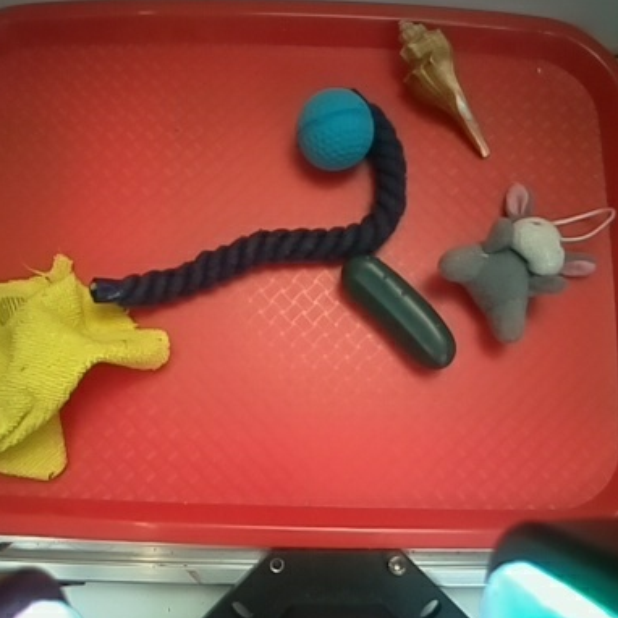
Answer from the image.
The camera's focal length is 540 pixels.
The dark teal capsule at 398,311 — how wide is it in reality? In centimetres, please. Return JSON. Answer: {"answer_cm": 2.4}
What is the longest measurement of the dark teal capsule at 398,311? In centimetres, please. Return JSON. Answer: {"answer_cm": 7.2}
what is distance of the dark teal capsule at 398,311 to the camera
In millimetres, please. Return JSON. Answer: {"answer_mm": 270}
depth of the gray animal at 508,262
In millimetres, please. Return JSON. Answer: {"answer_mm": 264}
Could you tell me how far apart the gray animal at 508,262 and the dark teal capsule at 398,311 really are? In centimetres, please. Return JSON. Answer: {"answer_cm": 6.0}
